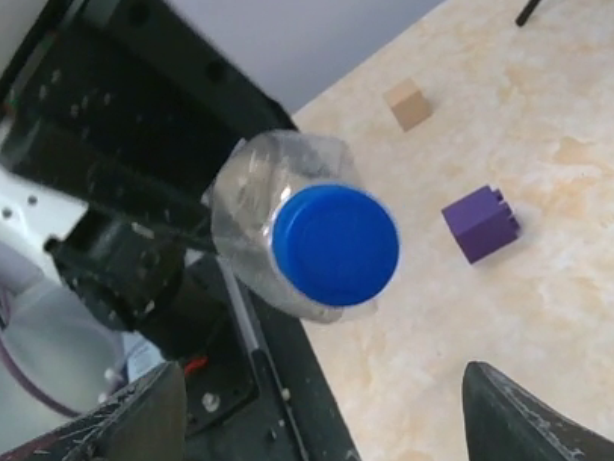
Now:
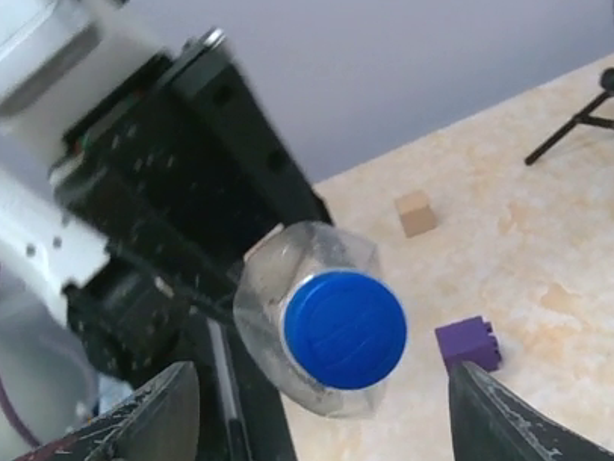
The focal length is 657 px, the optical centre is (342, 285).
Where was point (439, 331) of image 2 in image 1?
[446, 211]
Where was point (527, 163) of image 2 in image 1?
[518, 25]
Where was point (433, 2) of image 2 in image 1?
out of view
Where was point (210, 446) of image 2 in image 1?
[235, 381]
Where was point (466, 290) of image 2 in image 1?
[473, 168]
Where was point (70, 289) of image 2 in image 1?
[51, 245]
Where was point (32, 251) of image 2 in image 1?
[9, 214]
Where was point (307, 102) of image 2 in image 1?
[279, 20]
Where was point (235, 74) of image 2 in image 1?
moved
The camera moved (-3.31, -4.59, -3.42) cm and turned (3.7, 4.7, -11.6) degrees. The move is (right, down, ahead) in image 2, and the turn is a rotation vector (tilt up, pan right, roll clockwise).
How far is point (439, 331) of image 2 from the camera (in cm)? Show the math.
Match in image 1: (446, 211)
Lens distortion: small
Corrected for the turn = (446, 211) rotated by (-3.7, -4.7, 11.6) degrees = (400, 271)
Parallax in y = 271 - 331 = -60 px
Pixels from centre = 271 - 285 = -14 px
Depth = (focal length × move down - pixels from centre × move ahead) / parallax = (657 × (-4.59) - (-14) × (-3.42)) / (-60) = (-3015.63 - 47.88) / (-60) = -3063.51 / (-60) = 51.1 cm
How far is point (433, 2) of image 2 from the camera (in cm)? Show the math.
Match in image 1: out of view, so can't triangulate
Depth ≈ 75.4 cm
